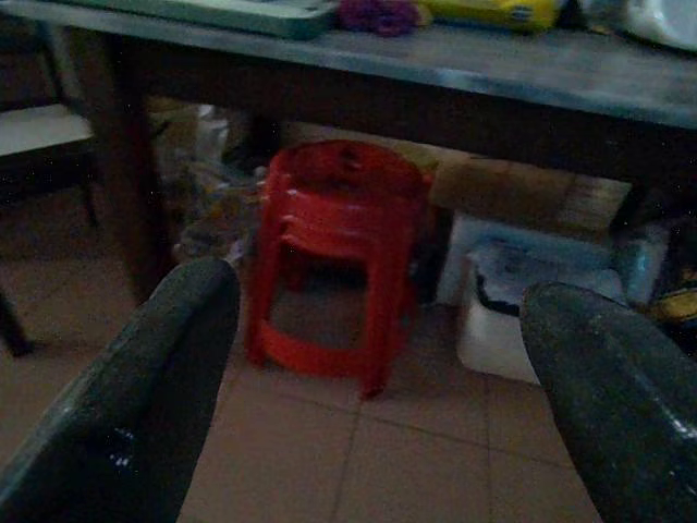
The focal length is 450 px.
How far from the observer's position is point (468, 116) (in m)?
0.513

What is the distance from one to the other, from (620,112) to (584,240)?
623mm

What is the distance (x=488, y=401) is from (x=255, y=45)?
84.7cm

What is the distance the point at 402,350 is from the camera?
1.068 metres

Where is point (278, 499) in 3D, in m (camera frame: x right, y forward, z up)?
(-0.127, 0.784, -0.423)

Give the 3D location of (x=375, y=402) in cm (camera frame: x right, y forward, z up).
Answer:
(5.4, 94.8, -30.3)

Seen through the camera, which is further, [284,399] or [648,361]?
[284,399]

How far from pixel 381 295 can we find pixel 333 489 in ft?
1.199

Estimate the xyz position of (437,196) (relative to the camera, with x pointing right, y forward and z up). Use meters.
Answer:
(0.207, 1.055, 0.153)

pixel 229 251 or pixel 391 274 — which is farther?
pixel 229 251

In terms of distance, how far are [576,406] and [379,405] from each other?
2.991 feet

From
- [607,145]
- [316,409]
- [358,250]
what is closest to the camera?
[607,145]

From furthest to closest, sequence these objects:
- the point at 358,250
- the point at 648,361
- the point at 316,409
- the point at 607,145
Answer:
the point at 316,409, the point at 358,250, the point at 607,145, the point at 648,361

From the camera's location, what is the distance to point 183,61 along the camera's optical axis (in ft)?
1.811

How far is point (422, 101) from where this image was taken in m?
0.515

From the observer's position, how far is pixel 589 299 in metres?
0.084

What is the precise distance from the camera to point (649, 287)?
0.963m

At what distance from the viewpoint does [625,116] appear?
18.01 inches

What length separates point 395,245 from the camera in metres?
0.766

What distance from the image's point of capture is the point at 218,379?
0.088 metres

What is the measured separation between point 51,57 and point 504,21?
3.276 ft

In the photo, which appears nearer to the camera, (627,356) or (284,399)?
(627,356)

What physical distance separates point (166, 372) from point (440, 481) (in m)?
0.893
